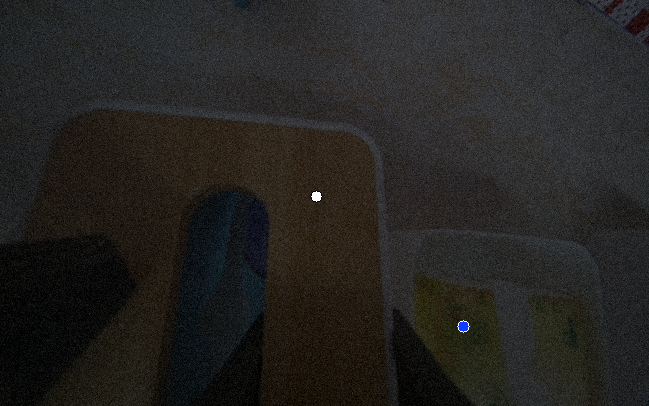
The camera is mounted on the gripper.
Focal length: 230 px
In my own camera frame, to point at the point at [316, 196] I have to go up.
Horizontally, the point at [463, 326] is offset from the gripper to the right.
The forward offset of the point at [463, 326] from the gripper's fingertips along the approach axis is 24 mm.
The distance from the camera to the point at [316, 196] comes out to 88 mm.
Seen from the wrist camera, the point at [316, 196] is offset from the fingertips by 5 mm to the left.
